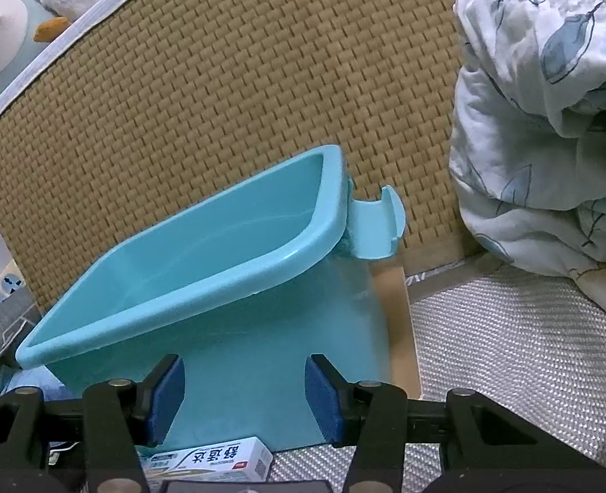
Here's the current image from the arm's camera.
> In this photo, does the point at (513, 0) lie less than 20 in from the point the shot was taken from? (Y/N)
Y.
> How far back from the lens is the point at (193, 224)?
Looks like 14.8 in.
> In terms of distance from the camera, by what margin does the point at (64, 2) exceed the point at (105, 479)?
It's 16.3 in deeper.
> What distance separates the point at (342, 291) from the camera?
Its depth is about 9.0 in.
> Quick one: depth of the point at (141, 156)?
That's 18.3 in.
> Give the depth of the point at (360, 161) relative to the camera.
Close to 16.8 in.
